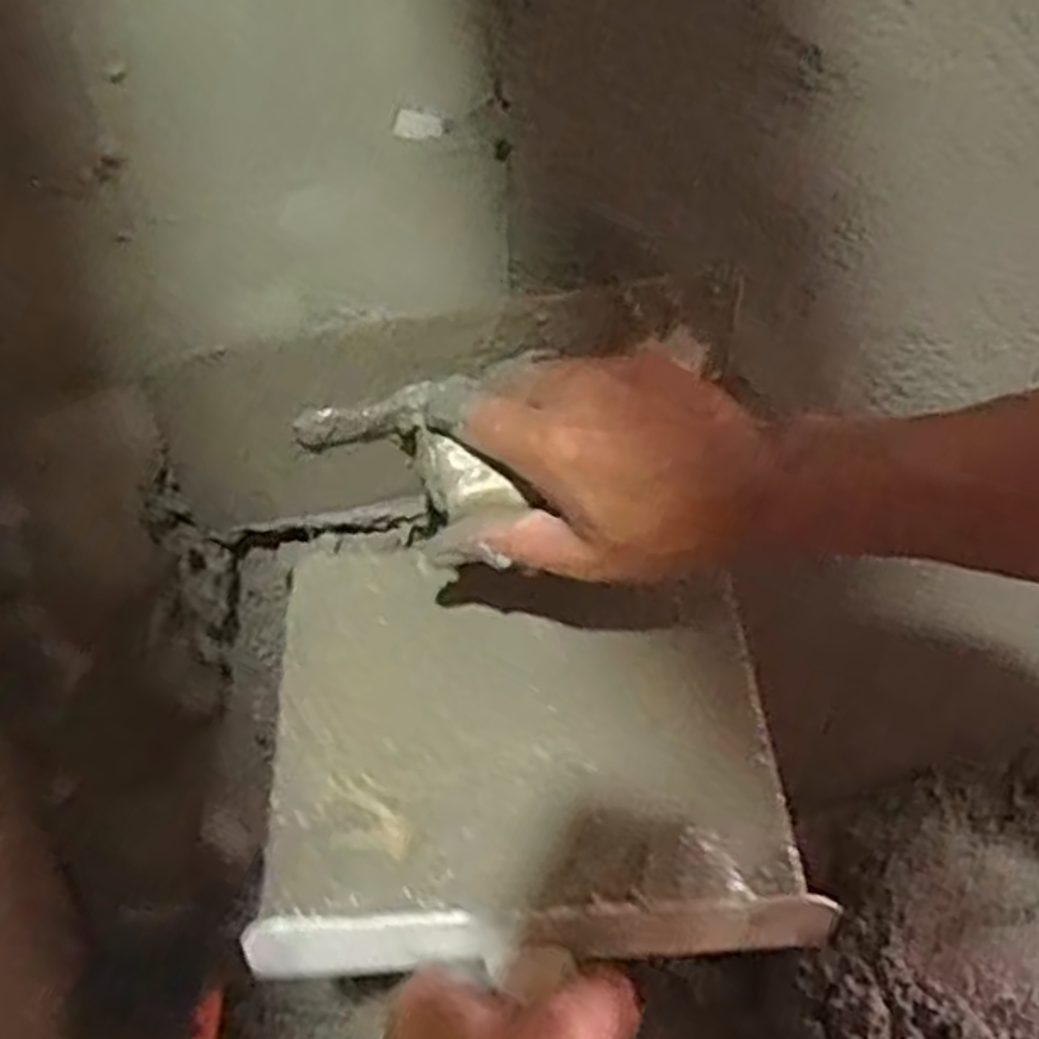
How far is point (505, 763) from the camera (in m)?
0.429
